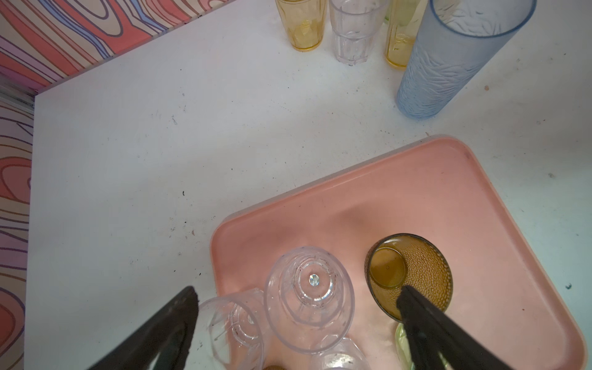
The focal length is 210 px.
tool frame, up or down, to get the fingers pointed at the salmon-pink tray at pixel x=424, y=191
down
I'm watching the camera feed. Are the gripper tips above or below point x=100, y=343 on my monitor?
above
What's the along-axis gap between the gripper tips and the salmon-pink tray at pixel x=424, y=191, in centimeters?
18.2 centimeters
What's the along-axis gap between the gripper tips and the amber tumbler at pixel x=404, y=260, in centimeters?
12.8 centimeters
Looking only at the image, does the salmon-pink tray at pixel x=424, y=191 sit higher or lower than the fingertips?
higher
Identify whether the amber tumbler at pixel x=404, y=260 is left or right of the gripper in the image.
right
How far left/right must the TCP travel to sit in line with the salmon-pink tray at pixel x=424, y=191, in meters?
right 0.174 meters
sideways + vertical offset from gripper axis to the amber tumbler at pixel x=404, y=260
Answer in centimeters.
right 13.5 centimeters and down 11.1 centimeters
